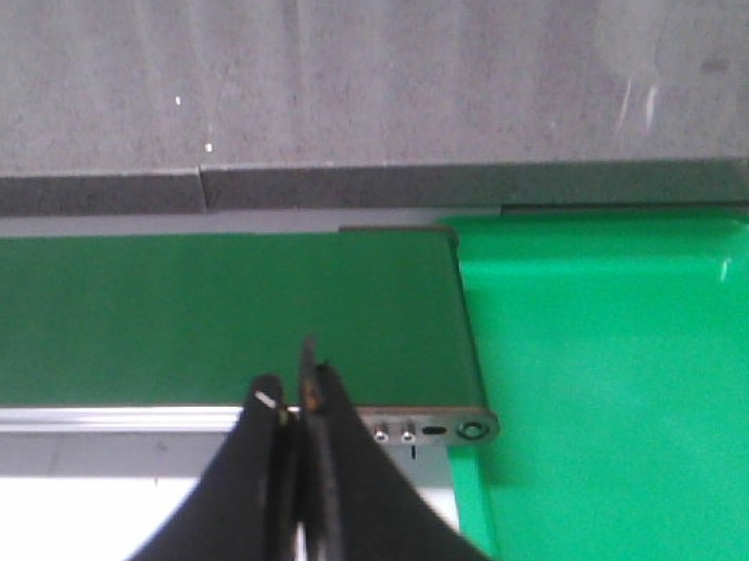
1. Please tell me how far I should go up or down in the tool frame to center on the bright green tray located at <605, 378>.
Down: 7.1 inches.
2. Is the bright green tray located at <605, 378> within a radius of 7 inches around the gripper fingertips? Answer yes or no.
No.
